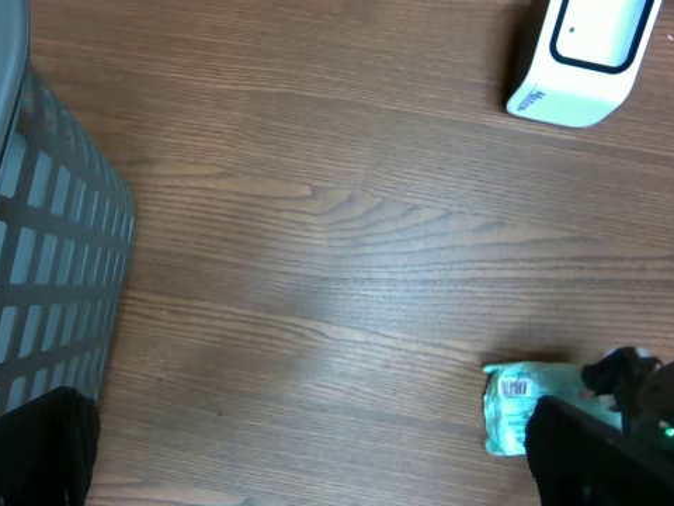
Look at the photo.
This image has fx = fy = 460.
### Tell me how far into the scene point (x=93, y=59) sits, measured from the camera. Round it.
16 in

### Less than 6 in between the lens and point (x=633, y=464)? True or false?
true

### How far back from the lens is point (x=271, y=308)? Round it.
16 in

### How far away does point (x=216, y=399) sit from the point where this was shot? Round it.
16 in

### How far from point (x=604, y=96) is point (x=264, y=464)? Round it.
17 in

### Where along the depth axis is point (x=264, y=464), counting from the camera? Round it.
16 in

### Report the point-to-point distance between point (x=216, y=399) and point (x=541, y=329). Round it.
12 in

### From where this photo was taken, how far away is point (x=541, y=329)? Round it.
17 in

